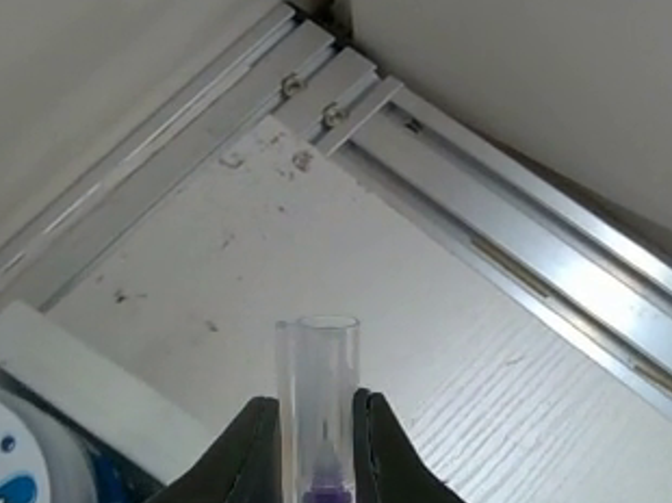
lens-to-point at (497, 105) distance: 16.1 inches.
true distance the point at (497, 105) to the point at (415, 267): 3.9 inches.
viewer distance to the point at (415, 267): 14.4 inches.
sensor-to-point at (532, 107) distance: 15.6 inches.
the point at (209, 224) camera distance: 15.3 inches.
